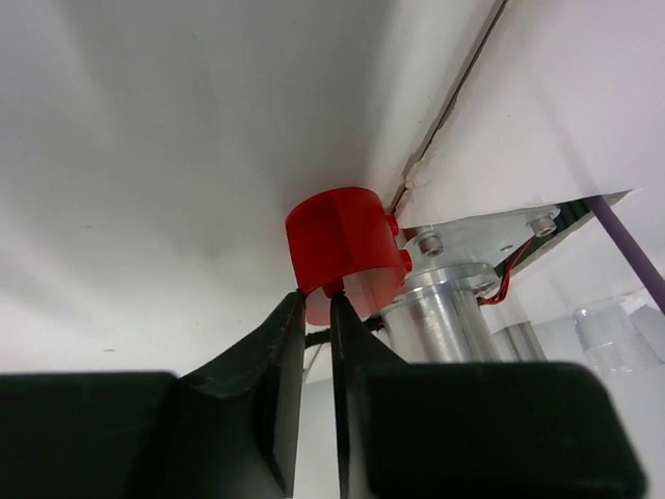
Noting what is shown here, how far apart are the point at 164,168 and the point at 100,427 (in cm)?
9.3

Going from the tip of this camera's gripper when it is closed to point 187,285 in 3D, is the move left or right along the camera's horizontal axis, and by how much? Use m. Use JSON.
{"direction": "left", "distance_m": 0.061}

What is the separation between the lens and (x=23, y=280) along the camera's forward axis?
0.474 feet

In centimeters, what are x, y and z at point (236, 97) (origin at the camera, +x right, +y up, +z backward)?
(-2.4, 3.6, -9.6)

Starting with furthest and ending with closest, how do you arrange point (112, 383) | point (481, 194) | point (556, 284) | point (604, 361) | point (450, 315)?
point (604, 361)
point (556, 284)
point (450, 315)
point (481, 194)
point (112, 383)

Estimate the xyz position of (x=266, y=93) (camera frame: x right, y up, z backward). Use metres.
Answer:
(-0.017, 0.038, -0.097)

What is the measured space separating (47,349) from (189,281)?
0.327ft

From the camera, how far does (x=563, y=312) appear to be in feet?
1.893

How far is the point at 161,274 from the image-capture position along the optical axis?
0.168 m

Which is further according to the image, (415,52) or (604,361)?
(604,361)

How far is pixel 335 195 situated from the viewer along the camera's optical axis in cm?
13.6

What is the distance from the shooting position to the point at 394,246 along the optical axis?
0.448 ft

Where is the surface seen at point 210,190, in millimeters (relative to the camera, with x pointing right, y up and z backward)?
(-39, 18, -126)

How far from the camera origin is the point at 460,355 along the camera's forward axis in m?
0.223

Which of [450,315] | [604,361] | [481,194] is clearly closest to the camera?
[481,194]

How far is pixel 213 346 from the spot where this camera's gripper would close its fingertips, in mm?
165

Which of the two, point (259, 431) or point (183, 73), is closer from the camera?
point (259, 431)

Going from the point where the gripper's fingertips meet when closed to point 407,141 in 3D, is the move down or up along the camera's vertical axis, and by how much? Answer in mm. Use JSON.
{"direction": "up", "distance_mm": 53}

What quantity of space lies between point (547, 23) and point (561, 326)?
66.2cm

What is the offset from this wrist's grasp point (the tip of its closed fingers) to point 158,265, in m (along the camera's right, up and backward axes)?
(-0.063, 0.012, -0.010)

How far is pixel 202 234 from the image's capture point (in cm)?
14.7

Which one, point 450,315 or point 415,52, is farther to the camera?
point 450,315

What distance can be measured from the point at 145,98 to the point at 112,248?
2.80 inches

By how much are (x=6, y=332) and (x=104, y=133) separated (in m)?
0.140

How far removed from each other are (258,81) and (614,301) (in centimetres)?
64.3

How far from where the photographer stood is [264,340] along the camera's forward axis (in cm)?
9.6

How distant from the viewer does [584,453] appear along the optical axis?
3.0cm
